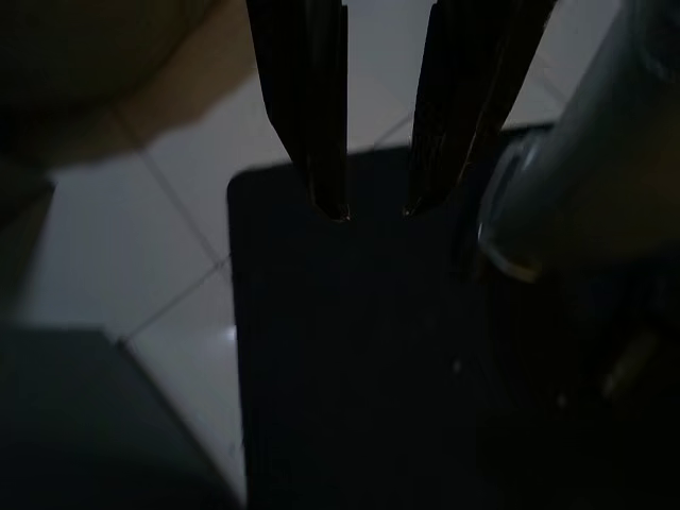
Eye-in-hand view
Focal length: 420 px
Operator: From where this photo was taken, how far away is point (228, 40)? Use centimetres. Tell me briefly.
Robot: The distance from the camera to point (228, 40) is 63.3 cm.
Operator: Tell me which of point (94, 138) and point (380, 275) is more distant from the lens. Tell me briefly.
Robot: From the camera's viewpoint, the farther of point (94, 138) and point (380, 275) is point (94, 138).
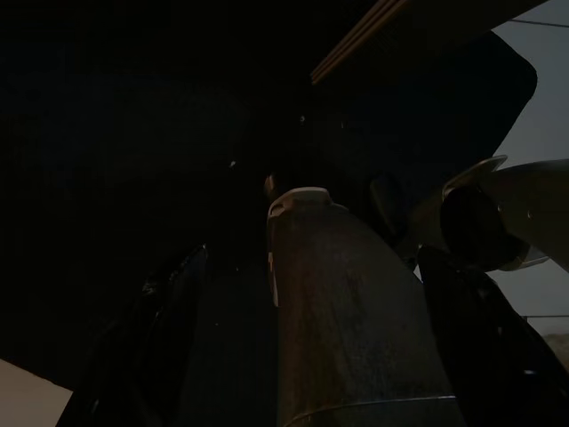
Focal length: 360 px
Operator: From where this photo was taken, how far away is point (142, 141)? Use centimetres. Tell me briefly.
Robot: The distance from the camera to point (142, 141) is 53.0 cm.
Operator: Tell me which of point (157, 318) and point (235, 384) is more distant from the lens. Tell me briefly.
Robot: From the camera's viewpoint, the farther of point (157, 318) and point (235, 384) is point (235, 384).
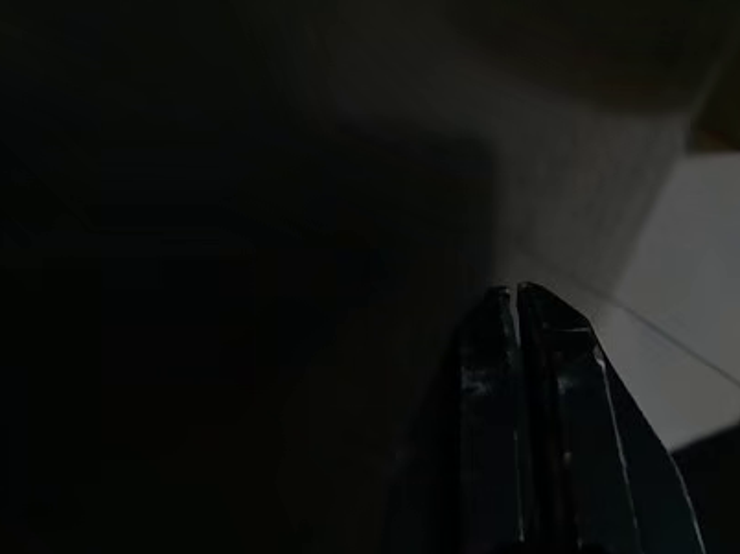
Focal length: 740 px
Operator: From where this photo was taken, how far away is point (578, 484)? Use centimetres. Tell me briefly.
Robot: The distance from the camera to point (578, 484) is 7.0 cm.
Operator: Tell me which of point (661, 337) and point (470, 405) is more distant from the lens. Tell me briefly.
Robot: From the camera's viewpoint, the farther of point (661, 337) and point (470, 405) is point (661, 337).
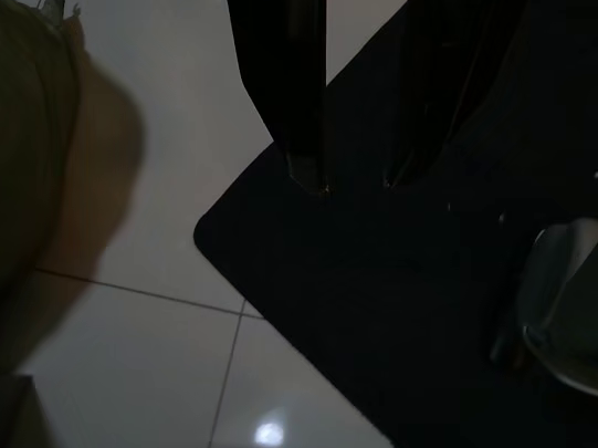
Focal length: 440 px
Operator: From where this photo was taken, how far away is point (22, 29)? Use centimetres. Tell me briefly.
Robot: The distance from the camera to point (22, 29) is 56.5 cm.
